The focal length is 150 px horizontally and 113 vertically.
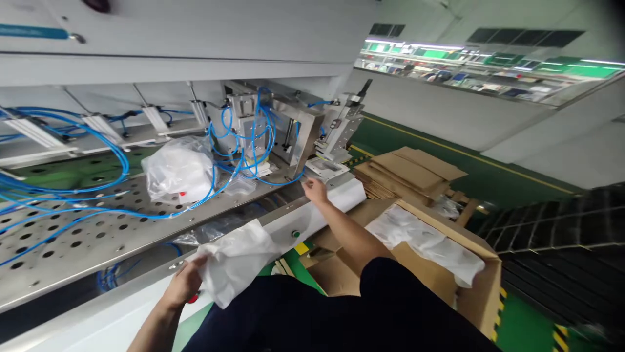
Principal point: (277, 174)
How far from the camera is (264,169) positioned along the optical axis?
0.664 m

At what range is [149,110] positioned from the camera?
0.509 m

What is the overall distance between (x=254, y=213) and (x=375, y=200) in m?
0.674

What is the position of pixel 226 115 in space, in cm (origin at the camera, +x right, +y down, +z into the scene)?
(-16.1, -24.9, 48.3)

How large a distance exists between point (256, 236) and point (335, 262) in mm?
303

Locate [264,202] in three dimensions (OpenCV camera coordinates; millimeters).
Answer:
(-84, 236, 1008)

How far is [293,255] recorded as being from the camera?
1.438m

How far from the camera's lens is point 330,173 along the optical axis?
26.12 inches

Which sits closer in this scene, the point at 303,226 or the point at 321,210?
the point at 321,210

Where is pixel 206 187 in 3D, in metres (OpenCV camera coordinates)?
(-0.257, 0.059, 0.553)

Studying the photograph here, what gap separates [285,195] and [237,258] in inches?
29.87

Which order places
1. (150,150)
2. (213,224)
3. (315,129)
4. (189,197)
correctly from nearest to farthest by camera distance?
(315,129)
(189,197)
(150,150)
(213,224)

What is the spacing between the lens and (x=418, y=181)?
1.697m

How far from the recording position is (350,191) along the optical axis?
0.704m

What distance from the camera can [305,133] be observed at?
0.433 metres

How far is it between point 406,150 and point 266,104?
2.430 metres

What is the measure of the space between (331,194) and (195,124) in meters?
0.718

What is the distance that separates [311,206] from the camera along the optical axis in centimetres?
61.0

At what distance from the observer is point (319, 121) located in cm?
40.4

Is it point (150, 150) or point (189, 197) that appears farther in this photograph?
point (150, 150)

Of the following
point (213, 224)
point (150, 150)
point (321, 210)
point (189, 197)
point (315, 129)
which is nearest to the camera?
point (315, 129)

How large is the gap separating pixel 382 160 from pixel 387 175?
0.298 m
